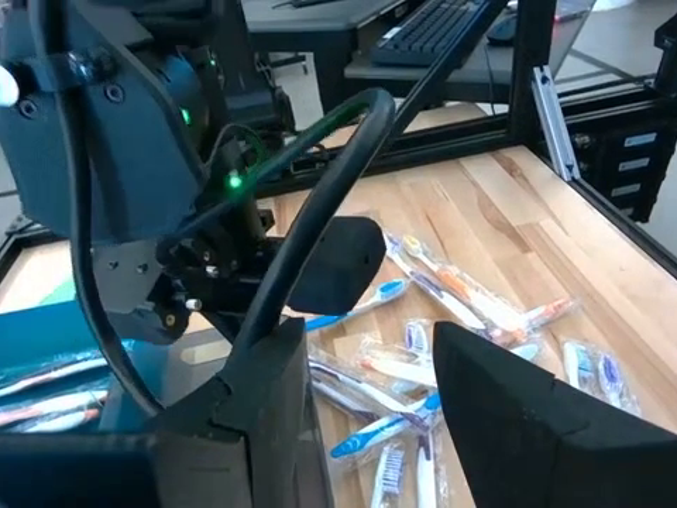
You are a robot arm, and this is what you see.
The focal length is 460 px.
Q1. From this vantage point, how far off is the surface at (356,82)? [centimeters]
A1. 84.2

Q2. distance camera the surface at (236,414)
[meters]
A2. 0.062

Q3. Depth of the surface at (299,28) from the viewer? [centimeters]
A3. 82.8

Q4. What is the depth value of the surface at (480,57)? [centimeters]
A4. 77.7

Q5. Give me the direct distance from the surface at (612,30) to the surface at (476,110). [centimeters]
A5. 356.0

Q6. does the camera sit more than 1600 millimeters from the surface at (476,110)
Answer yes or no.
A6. No

